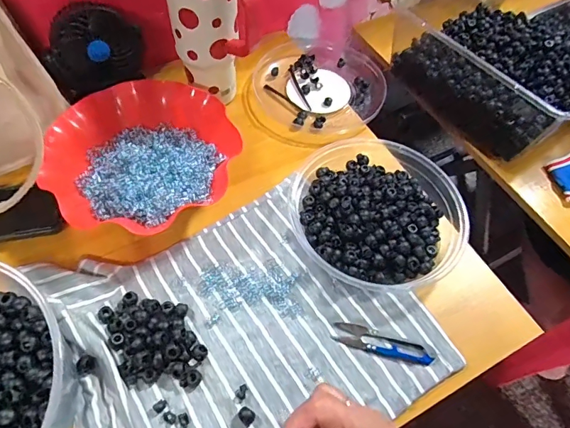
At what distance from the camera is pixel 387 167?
1.773ft

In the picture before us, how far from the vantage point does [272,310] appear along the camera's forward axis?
440mm

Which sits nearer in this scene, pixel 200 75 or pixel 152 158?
pixel 152 158

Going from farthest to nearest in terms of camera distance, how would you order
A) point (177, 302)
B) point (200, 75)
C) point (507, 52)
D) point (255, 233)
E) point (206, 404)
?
1. point (507, 52)
2. point (200, 75)
3. point (255, 233)
4. point (177, 302)
5. point (206, 404)

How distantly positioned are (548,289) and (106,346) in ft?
2.568

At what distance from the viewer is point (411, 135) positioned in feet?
4.271

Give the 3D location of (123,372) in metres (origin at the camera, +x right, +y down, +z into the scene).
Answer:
(-0.157, 0.154, 0.394)

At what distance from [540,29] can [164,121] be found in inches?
23.55

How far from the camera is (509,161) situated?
59.7 centimetres

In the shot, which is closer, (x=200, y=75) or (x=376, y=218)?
(x=376, y=218)

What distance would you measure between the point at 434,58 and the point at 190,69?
38.5 centimetres

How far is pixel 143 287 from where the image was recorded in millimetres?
444

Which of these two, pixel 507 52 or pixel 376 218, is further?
pixel 507 52

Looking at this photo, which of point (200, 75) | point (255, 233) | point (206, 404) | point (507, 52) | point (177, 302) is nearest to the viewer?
point (206, 404)

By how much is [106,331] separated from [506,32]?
71.9 cm

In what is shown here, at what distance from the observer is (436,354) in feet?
1.392

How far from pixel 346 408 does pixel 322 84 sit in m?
0.474

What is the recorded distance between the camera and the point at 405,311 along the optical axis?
44.8 centimetres

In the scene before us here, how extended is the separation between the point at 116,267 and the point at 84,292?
0.132 ft

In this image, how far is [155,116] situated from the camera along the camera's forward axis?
1.762 ft

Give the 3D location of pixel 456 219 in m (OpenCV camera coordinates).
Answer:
(0.205, 0.006, 0.493)

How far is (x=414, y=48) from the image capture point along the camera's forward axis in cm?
67.9

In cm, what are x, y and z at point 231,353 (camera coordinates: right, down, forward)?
(-5.5, 14.1, 41.5)
